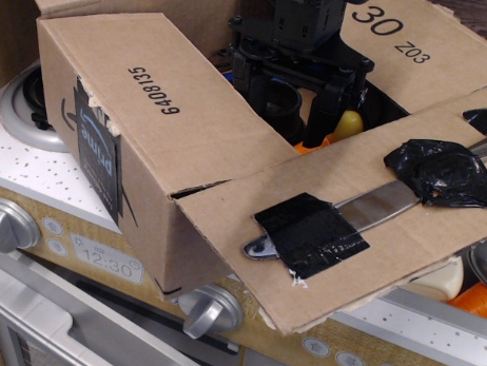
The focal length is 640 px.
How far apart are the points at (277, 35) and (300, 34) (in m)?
0.017
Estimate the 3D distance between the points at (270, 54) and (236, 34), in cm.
2.7
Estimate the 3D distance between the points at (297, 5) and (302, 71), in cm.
4.6
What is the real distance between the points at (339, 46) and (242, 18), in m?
0.068
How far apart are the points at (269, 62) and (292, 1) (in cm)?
5.0
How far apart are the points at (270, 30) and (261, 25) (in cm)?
0.7
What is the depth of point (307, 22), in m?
0.386
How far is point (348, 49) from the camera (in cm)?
40.4
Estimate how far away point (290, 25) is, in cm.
39.4
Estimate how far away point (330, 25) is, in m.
0.406
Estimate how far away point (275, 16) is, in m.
0.397
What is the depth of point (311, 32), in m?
0.389
